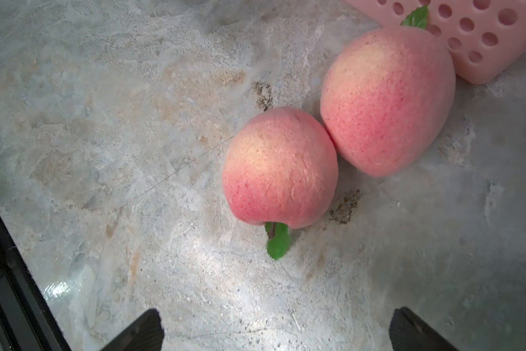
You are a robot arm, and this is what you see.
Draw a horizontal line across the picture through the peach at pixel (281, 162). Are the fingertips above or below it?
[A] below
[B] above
A
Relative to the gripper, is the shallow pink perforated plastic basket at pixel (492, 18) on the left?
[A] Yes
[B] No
B
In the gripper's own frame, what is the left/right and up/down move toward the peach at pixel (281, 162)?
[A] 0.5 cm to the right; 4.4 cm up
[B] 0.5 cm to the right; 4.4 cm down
A
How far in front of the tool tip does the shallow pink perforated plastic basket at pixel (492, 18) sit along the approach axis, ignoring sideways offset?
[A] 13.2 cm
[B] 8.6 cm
B
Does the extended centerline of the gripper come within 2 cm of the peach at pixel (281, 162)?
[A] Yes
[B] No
B
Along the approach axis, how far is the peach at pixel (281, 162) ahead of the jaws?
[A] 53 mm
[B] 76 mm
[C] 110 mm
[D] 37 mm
A
